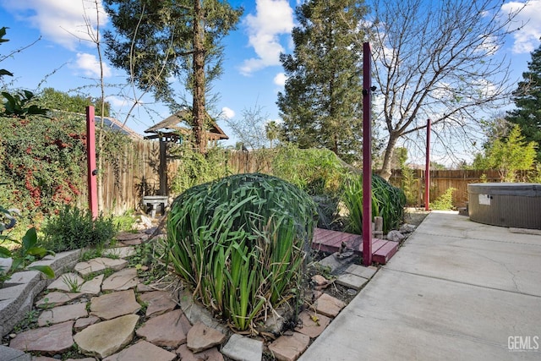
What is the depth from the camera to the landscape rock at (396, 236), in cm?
347.9
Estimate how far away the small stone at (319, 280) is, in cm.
216.2
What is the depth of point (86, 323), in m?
1.575
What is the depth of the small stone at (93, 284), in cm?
199.4
